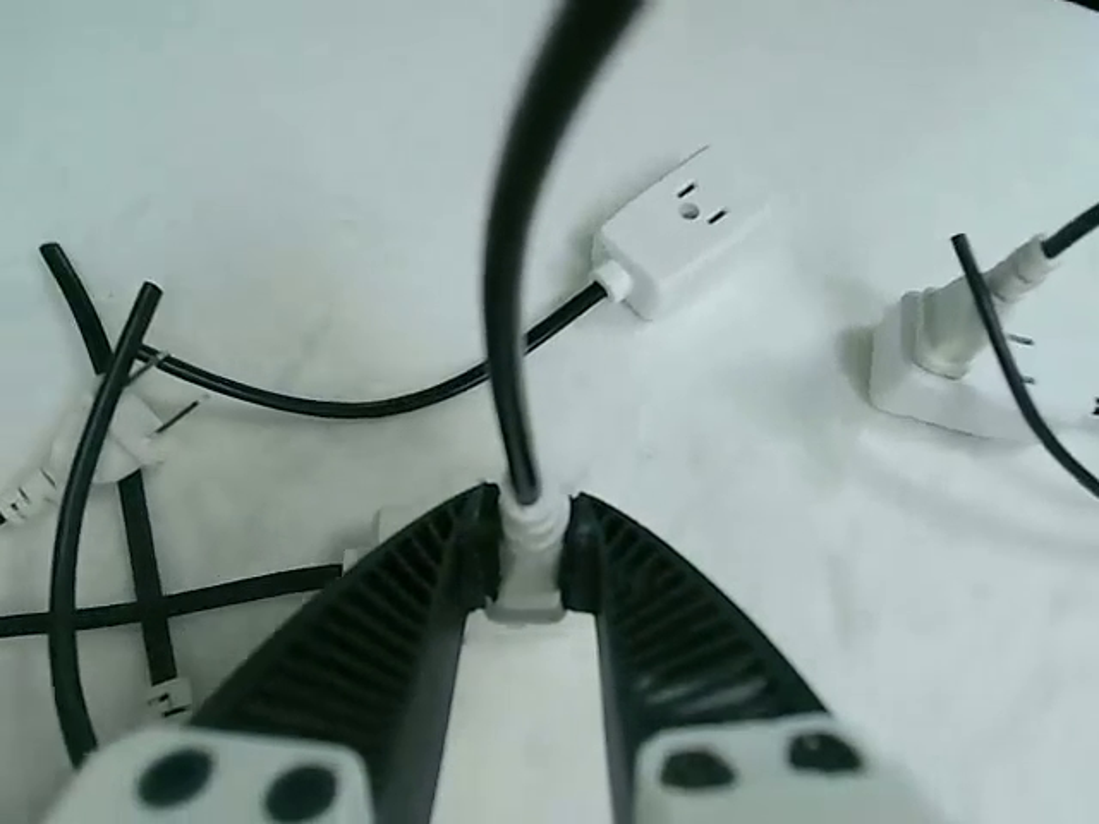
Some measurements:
Query: Tell me the width of the white plug at pixel (x=677, y=236) in the real world.
Result: 0.032m
Query: How far from the camera would you say the white plug at pixel (x=677, y=236) is?
Result: 0.221m
